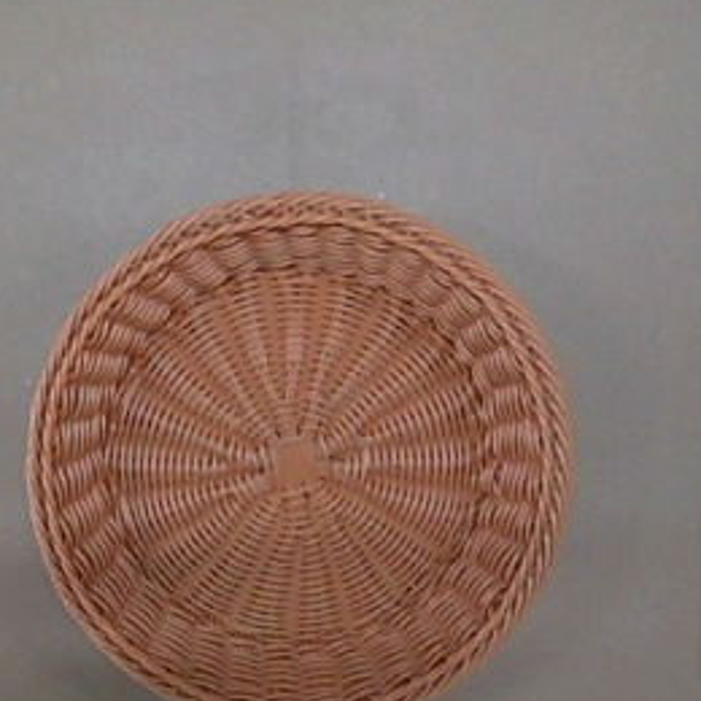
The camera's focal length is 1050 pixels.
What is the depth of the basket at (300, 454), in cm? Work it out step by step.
True size ~ 28.9 cm
Edges: (108, 653), (489, 271)
Size in the image = sqrt((489 - 108)**2 + (653 - 271)**2) = 540 px
Distance from the camera = focal length * true size / size in the image = 1050 * 28.9 / 540 = 56.2 cm
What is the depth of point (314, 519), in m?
0.605
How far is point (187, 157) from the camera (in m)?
0.585
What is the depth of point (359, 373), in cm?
59.1
